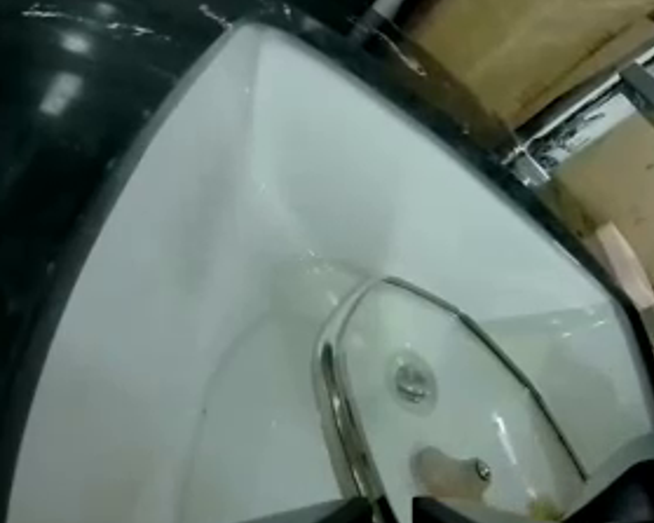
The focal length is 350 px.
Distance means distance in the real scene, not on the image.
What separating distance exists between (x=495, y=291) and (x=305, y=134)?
0.215 metres

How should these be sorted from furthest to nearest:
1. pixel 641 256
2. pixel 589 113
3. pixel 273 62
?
1. pixel 641 256
2. pixel 589 113
3. pixel 273 62

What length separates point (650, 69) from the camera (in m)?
0.179

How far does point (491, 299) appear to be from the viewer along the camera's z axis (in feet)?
1.014

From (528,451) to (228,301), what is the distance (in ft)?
1.019

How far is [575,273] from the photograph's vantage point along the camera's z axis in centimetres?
28.4

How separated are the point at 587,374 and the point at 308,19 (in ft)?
1.286

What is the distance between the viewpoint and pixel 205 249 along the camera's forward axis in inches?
6.28

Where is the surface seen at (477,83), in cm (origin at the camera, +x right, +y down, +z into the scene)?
(12.8, -16.5, 29.3)

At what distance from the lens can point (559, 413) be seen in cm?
29.6

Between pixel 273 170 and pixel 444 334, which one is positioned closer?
pixel 273 170

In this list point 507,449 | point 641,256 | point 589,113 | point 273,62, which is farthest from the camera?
point 641,256

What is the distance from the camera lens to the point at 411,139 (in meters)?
0.214

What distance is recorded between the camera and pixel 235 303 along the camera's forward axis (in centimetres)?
18.0

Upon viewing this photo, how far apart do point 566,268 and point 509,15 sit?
227 millimetres

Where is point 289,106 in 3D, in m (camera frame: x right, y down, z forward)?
(-0.022, -0.088, 0.202)

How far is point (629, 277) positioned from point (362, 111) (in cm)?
33.3

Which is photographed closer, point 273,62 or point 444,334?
point 273,62

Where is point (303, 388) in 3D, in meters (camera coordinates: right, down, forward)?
(-0.014, 0.070, 0.189)

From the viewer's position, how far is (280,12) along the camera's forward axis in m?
0.158

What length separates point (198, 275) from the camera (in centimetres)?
15.1

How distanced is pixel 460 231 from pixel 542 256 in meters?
0.086

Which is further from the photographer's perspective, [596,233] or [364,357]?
[596,233]
